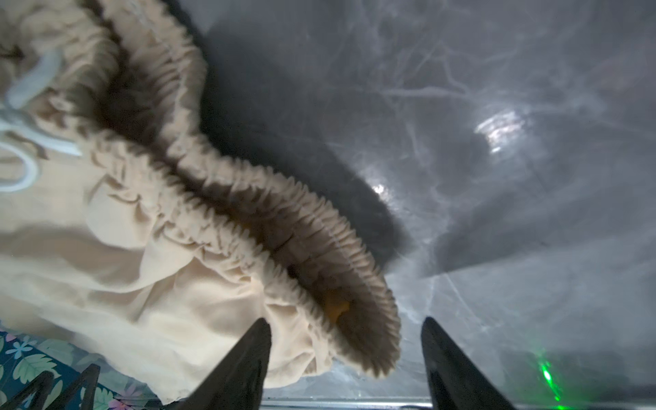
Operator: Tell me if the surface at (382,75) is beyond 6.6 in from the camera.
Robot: no
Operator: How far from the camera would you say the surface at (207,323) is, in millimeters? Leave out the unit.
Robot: 147
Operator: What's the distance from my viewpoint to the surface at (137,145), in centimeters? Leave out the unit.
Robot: 8
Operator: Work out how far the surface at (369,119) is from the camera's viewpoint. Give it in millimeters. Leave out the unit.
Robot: 75
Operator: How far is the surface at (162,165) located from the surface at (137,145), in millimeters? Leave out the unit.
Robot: 10
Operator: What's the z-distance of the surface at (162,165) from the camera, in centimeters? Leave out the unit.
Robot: 8
